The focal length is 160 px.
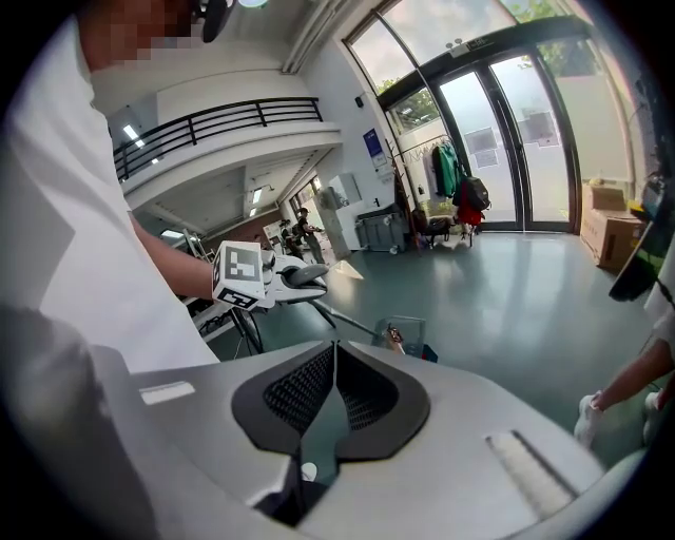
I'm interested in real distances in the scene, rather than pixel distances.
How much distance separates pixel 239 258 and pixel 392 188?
2905mm

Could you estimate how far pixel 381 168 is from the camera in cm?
251.4

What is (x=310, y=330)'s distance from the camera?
5.139ft

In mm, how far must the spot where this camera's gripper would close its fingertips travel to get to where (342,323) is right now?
1480

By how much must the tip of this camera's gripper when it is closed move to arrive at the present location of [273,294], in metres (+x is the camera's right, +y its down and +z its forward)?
(-0.102, -0.002, 0.152)

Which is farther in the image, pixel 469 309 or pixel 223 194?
pixel 223 194

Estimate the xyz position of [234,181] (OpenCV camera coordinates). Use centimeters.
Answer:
(-230.8, -185.3, 297.1)

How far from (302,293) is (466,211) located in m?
2.316

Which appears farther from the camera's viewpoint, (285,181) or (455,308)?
(285,181)

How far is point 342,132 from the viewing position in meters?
2.662

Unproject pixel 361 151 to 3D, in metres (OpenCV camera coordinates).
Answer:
(0.434, -2.132, 2.619)

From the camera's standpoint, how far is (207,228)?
4.245 m

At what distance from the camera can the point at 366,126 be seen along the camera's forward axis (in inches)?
88.05

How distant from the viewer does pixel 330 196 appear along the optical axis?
3370 millimetres

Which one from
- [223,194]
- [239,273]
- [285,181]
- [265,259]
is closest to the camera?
[239,273]

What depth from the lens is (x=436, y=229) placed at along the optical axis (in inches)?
84.47

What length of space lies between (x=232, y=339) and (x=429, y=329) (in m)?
2.435

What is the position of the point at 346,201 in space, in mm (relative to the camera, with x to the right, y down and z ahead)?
(174, -1308, 3191)

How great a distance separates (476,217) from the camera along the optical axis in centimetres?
162.5

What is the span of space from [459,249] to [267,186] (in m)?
4.254

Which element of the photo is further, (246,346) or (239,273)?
(246,346)

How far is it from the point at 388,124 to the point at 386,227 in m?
1.811

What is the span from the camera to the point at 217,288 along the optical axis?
0.617 feet

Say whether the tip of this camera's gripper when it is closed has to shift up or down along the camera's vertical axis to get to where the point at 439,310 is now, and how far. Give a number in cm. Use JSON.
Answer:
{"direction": "down", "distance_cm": 31.9}

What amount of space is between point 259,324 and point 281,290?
219.3 centimetres

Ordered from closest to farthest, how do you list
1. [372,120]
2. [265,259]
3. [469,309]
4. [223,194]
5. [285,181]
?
[265,259] → [469,309] → [372,120] → [223,194] → [285,181]

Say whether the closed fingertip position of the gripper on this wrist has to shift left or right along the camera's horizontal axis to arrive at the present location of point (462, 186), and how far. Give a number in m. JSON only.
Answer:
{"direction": "right", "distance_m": 1.560}
